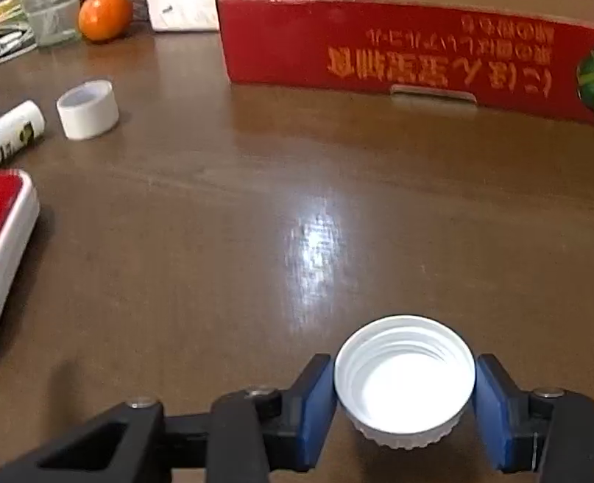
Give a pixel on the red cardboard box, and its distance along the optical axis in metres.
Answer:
[447, 61], 0.326 metres

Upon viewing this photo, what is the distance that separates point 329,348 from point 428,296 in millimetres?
47

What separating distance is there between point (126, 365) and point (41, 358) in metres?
0.043

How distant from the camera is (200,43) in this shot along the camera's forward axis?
19.58 inches

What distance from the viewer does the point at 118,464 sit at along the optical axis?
72mm

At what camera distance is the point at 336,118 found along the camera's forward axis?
34.4 centimetres

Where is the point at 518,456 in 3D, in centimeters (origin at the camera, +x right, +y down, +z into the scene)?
(3.8, 3.9, 8.7)

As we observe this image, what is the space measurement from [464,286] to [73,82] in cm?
41.1

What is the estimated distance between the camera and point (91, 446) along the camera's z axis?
81 mm

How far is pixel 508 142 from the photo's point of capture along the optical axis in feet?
0.987

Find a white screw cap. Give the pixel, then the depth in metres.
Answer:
(403, 380), 0.134 metres

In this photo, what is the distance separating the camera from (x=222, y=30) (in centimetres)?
37.8

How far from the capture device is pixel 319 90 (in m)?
0.380

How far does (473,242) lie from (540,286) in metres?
0.039

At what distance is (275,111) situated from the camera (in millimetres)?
361

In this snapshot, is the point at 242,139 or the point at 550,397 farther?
the point at 242,139

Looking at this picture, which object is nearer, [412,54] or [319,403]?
[319,403]

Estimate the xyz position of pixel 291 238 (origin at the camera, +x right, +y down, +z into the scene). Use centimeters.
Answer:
(-0.2, -0.2, 25.5)

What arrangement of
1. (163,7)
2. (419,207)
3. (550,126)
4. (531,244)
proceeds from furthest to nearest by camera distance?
1. (163,7)
2. (550,126)
3. (419,207)
4. (531,244)
